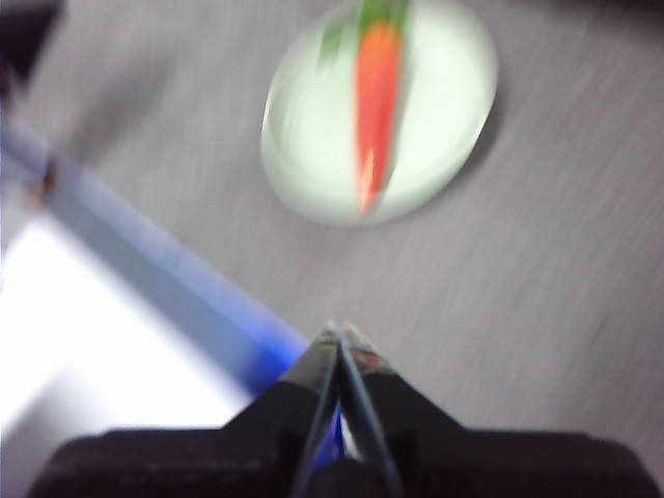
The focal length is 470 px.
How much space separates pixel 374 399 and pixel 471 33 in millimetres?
447

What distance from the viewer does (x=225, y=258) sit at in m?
0.42

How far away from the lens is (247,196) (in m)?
0.44

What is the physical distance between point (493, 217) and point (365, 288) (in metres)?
0.12

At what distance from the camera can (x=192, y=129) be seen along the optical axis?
494 millimetres

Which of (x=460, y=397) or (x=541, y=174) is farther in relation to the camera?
(x=541, y=174)

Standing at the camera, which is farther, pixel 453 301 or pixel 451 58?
pixel 451 58

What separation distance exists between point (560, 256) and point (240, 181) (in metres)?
0.29

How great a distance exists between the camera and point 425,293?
36.1cm

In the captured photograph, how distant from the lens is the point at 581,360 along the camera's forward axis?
31.5 cm

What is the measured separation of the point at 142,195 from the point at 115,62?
0.690ft

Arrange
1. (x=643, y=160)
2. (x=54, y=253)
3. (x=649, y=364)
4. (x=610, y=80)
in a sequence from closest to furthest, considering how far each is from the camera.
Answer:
(x=649, y=364) → (x=643, y=160) → (x=610, y=80) → (x=54, y=253)

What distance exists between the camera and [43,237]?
49.4 cm

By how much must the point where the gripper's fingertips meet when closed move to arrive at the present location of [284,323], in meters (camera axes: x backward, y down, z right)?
(-0.247, 0.036, -0.045)

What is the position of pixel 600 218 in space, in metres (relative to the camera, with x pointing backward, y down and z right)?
(-0.348, -0.022, 0.192)

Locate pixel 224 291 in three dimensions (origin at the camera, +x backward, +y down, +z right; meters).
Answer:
(-0.406, 0.038, -0.101)

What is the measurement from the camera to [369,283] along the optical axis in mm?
376

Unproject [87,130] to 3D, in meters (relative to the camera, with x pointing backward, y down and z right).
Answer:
(-0.534, -0.133, -0.287)

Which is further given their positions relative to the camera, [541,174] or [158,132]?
[158,132]

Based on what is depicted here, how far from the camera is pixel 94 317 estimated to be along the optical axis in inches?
17.00

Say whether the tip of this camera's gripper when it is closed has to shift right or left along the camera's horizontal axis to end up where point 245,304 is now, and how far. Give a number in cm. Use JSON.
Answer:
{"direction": "left", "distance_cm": 8.0}

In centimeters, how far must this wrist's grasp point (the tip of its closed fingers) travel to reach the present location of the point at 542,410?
23.4

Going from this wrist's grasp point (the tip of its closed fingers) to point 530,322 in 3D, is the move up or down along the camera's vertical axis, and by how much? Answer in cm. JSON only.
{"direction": "down", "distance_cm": 2.7}

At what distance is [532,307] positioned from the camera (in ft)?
1.10

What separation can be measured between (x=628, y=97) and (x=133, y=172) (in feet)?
1.52

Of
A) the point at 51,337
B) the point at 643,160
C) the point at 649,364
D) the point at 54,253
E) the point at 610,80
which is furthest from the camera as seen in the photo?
the point at 54,253

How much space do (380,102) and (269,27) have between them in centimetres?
20.8
